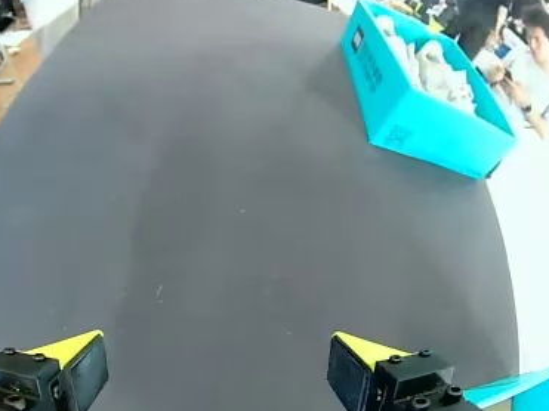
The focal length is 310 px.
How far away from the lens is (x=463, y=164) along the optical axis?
54.7 cm

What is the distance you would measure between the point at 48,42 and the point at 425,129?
1092 millimetres

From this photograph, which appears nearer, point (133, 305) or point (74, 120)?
point (133, 305)

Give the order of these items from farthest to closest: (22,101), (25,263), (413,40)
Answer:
(413,40) > (22,101) > (25,263)

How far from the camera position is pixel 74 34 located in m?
0.515

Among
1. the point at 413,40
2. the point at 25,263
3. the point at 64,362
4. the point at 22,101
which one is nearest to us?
the point at 64,362

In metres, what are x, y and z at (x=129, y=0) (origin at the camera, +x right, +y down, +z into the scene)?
(-0.352, -0.557, 0.630)

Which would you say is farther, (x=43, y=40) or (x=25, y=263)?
(x=43, y=40)

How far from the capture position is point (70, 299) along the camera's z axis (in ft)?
0.916

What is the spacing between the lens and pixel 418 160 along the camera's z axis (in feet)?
1.787

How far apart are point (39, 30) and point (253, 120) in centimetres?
85.4

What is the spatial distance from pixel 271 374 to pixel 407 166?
0.416 m

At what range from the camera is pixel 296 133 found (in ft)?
1.604

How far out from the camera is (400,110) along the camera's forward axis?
17.71 inches

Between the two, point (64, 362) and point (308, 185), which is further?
point (308, 185)

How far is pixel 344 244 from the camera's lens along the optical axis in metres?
0.408

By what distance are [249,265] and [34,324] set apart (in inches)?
10.38

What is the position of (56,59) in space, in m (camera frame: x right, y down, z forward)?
(-0.418, -0.307, 0.463)

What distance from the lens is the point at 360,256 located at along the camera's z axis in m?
0.406

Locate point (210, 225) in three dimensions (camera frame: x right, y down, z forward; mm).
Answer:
(-77, 24, 372)

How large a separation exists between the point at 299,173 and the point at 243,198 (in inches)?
3.81

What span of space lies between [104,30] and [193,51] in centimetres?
23.0

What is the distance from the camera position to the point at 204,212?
378mm
